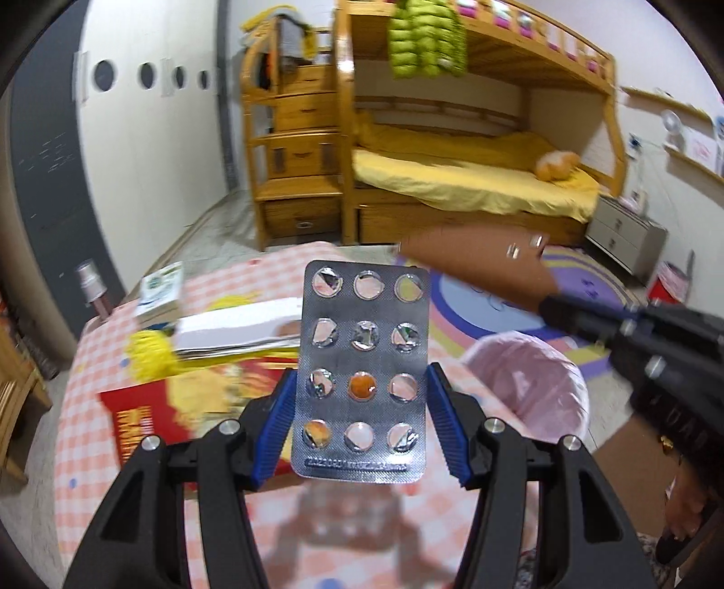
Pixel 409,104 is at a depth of 204cm.
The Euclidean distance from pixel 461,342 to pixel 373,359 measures 80cm.
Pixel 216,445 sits 6cm from the camera.
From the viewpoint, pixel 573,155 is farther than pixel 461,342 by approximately 55cm.
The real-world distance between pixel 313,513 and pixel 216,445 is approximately 13cm.
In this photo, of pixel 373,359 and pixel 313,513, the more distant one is pixel 313,513.
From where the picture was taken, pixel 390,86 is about 194cm away.
